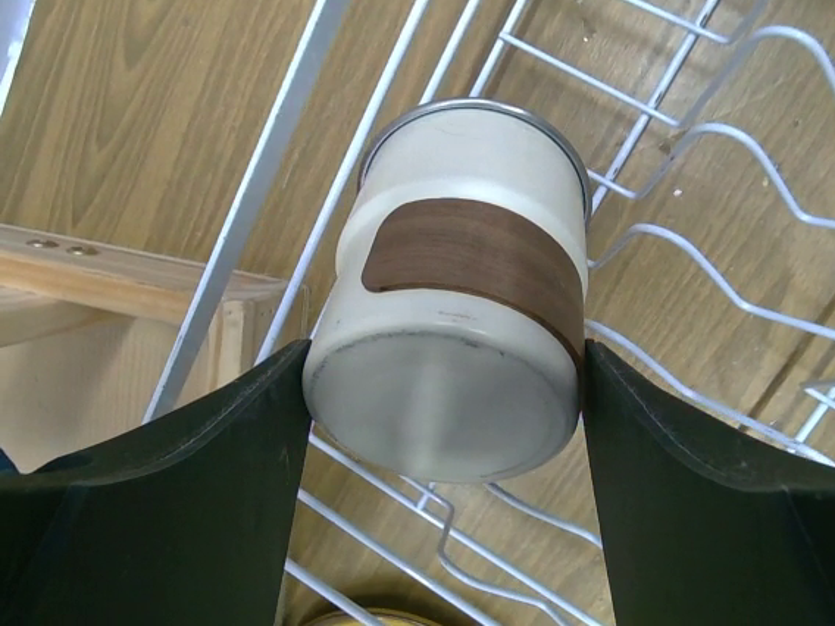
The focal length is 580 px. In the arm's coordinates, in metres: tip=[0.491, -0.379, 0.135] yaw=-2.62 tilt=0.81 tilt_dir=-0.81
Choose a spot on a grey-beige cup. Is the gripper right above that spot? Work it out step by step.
Grey-beige cup: pixel (463, 290)
Where the gripper would land: (449, 352)
Gap right in the picture ≈ 0.011 m
Gap up in the picture ≈ 0.020 m
Picture right, in the arm's axes = (cos(yaw), sin(yaw)) = (cos(-2.62), sin(-2.62)) = (-0.867, -0.498)
Picture up, in the arm's axes = (-sin(yaw), cos(yaw)) = (0.498, -0.867)
Move = gap right × picture right + gap up × picture up = 0.011 × (-0.867, -0.498) + 0.020 × (0.498, -0.867) = (0.000, -0.023) m
New position = tip + move = (0.491, -0.379) + (0.000, -0.023) = (0.491, -0.402) m
Distance to move = √(0.000² + (-0.023)²) = 0.023 m
Lined up (within 0.02 m)? 0.023 ≥ 0.02, so no
